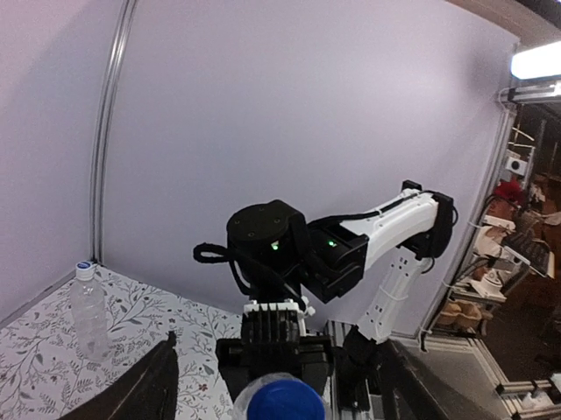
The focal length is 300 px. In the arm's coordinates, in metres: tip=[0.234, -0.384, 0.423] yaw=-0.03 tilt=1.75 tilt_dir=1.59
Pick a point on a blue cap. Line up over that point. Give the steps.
Blue cap: at (285, 398)
Spot straight below the gripper: (267, 388)
Gap right in the image ~ 0.007 m
Gap up in the image ~ -0.003 m
Image right, in the arm's axes = (cos(yaw), sin(yaw)) = (cos(-0.03), sin(-0.03)) = (1.000, -0.030)
Image up, in the arm's axes = (-sin(yaw), cos(yaw)) = (0.030, 1.000)
Move = gap right * image right + gap up * image up = 0.007 * (1.000, -0.030) + (-0.003) * (0.030, 1.000) = (0.007, -0.003) m
Goal = tip + move = (0.234, -0.384) + (0.007, -0.003) = (0.241, -0.387) m
Distance to move = sqrt(0.007**2 + (-0.003)**2) = 0.008 m
Lined up before the move (within 0.02 m)? 0.008 < 0.02, so yes
